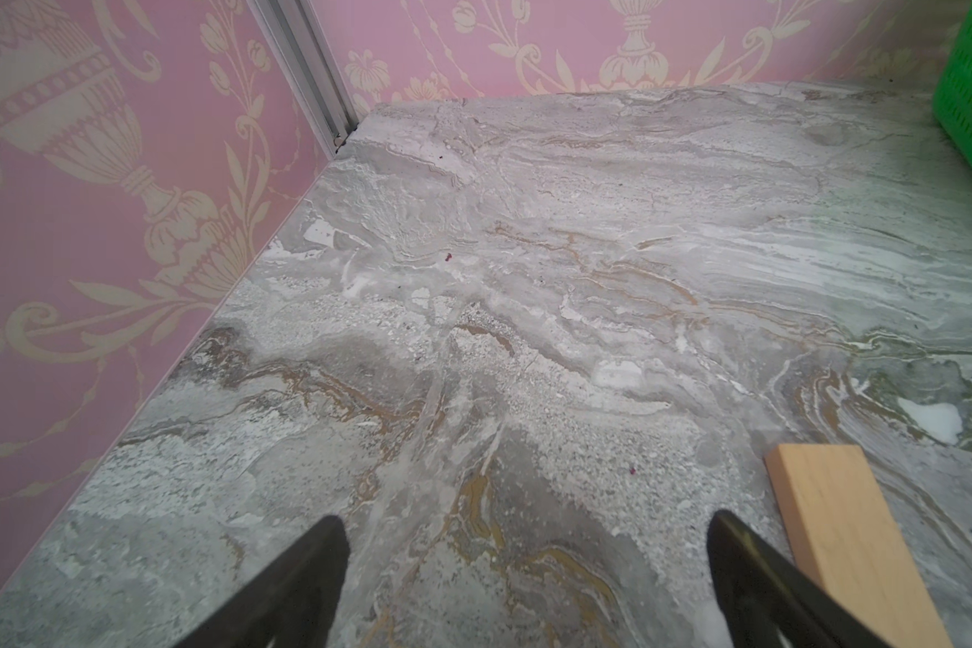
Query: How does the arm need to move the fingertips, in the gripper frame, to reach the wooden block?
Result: 10.4 centimetres right, then 2.7 centimetres down, then 1.4 centimetres forward
